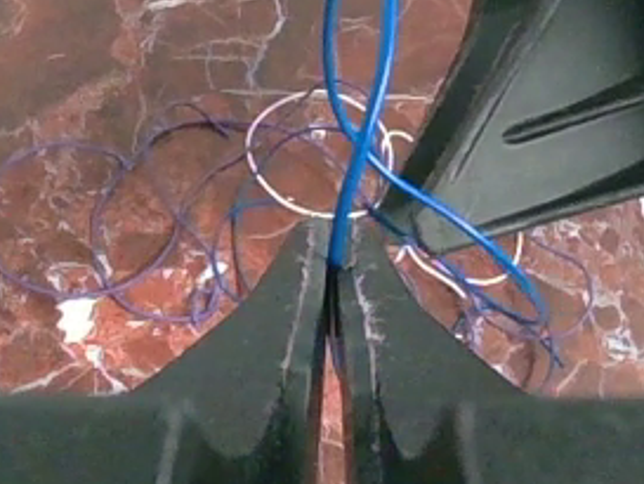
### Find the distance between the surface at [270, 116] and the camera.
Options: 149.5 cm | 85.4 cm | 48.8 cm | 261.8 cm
48.8 cm

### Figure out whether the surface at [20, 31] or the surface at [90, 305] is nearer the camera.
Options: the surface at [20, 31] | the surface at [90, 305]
the surface at [90, 305]

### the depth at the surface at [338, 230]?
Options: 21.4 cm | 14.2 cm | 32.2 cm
14.2 cm

